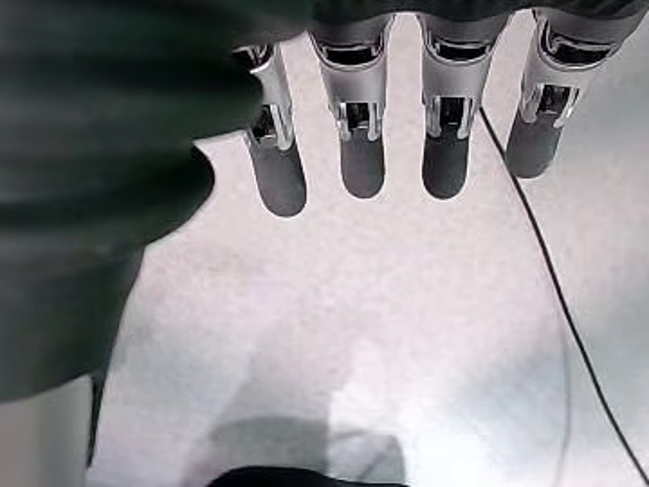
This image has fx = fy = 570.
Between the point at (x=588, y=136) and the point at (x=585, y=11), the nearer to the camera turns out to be the point at (x=585, y=11).
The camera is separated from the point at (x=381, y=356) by 523 mm.
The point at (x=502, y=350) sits 522 mm from the camera.
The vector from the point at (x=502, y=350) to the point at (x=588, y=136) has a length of 238 mm.
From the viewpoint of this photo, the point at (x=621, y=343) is 516 mm away.
